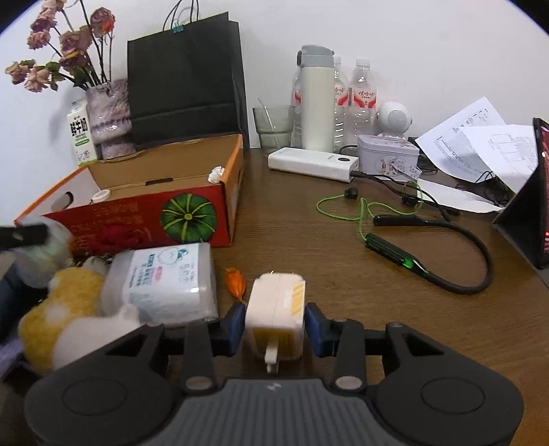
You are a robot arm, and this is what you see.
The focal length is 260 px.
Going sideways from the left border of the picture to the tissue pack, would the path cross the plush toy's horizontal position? Yes
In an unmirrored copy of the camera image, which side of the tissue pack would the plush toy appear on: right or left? Left
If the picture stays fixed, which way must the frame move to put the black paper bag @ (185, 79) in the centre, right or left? Left
